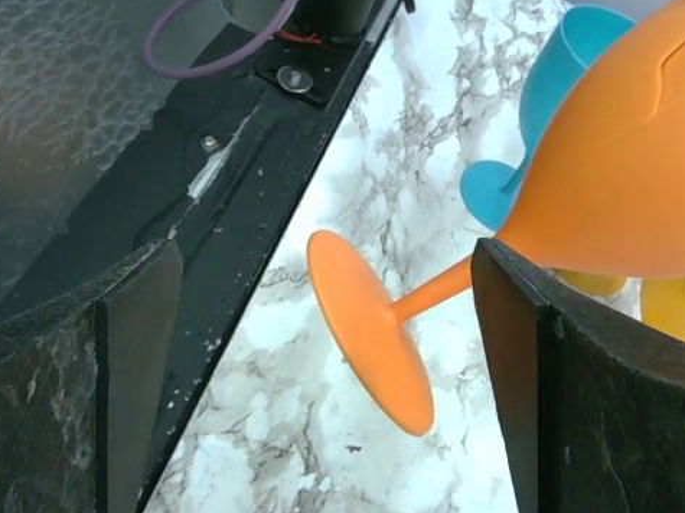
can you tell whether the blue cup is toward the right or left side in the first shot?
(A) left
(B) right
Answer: B
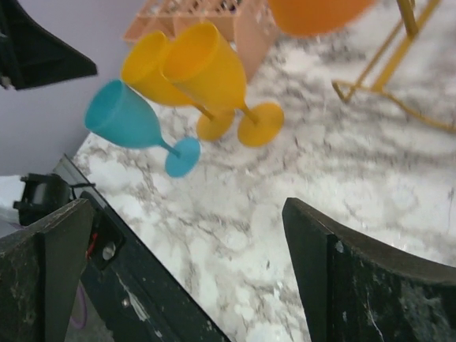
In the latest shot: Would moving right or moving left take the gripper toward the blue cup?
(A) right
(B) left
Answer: B
